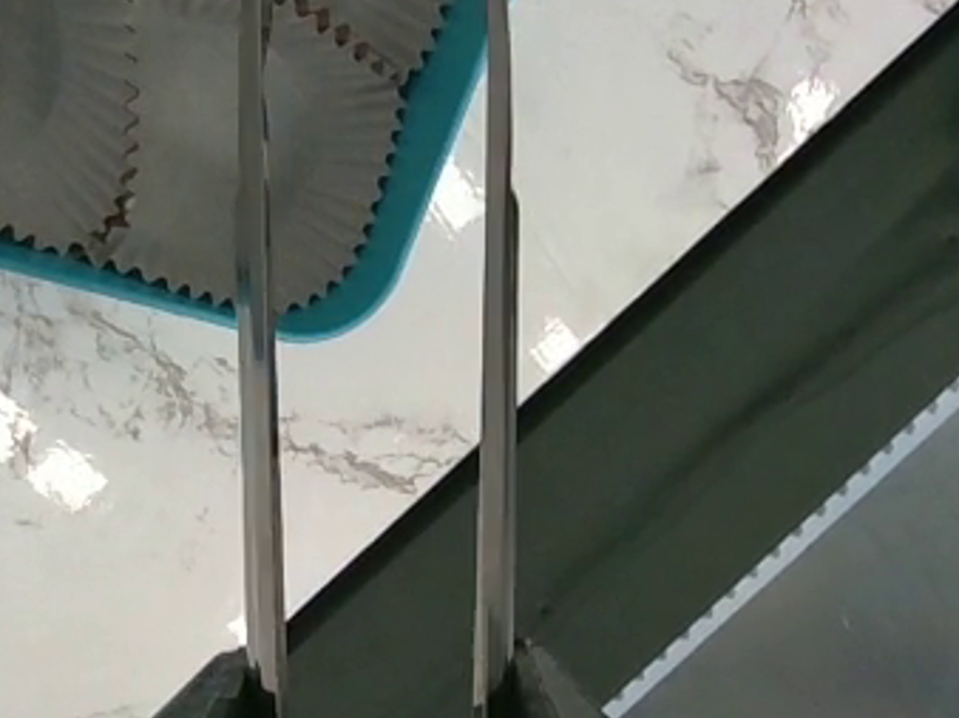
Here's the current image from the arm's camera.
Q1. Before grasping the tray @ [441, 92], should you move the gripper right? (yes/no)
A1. Yes.

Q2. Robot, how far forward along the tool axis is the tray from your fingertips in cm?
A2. Approx. 12.8 cm.

